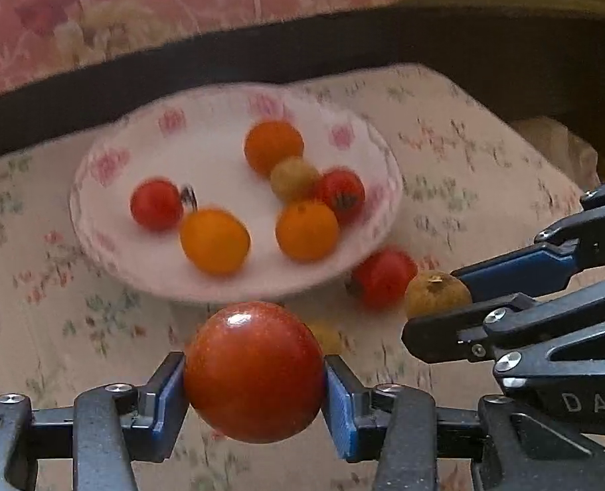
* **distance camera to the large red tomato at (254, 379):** 12.5 cm
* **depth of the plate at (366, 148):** 29.4 cm
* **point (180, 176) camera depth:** 30.0 cm
